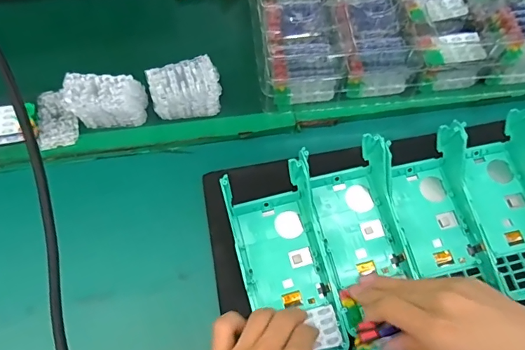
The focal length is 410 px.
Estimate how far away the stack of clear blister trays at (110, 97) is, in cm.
42.2
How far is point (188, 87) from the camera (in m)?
0.413
